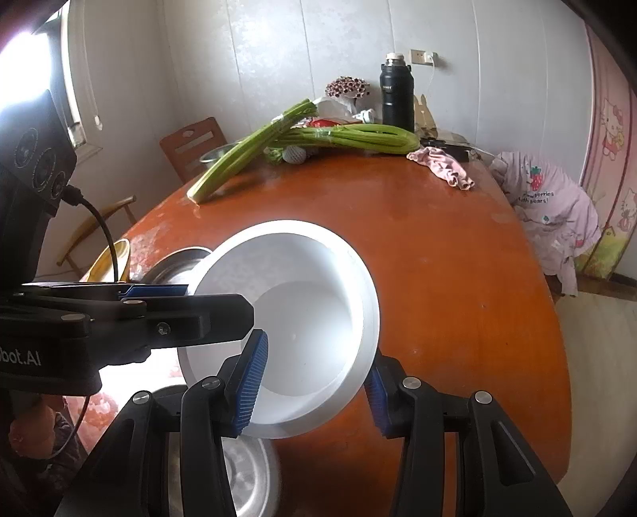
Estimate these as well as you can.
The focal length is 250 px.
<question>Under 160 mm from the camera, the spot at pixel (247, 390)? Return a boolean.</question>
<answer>True</answer>
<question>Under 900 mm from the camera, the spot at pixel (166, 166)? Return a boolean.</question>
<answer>False</answer>
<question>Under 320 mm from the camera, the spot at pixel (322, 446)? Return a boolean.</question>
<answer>True</answer>
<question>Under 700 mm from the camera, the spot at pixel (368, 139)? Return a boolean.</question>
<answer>True</answer>
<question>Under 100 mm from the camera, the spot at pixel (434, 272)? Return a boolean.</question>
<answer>False</answer>
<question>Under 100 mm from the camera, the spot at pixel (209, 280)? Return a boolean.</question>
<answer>False</answer>
